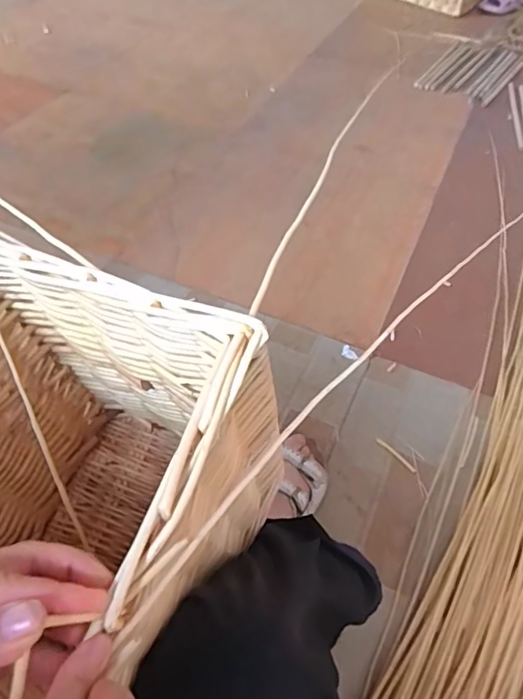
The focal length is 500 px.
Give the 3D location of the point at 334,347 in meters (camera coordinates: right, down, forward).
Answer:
(0.138, -0.004, 0.939)

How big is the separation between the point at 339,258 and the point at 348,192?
6.97 inches

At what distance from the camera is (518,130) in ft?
4.505

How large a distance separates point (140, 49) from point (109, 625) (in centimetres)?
178.5

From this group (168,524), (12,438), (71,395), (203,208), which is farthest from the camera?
(203,208)

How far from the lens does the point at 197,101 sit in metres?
1.509

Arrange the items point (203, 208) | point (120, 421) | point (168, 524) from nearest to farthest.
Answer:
point (168, 524), point (120, 421), point (203, 208)

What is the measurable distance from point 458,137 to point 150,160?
84.3 cm

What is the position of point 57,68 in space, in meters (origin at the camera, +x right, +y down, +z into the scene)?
(-0.632, -0.874, 1.590)

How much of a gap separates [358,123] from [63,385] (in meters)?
1.206

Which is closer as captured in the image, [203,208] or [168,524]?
[168,524]

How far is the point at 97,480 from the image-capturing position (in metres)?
0.581

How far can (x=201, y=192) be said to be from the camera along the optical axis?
4.140 feet

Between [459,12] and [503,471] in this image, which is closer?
[503,471]

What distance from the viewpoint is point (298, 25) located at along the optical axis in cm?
180.9

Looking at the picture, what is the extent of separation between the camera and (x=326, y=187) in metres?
1.140

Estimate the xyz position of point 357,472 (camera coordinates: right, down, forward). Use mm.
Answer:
(153, 195, 793)

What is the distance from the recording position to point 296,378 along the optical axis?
899 mm

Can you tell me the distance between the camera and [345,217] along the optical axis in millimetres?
1155

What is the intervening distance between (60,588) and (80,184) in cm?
125.8

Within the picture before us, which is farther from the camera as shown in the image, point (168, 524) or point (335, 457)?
point (335, 457)

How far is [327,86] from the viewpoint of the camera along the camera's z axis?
58.38 inches

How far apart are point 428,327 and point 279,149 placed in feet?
2.087
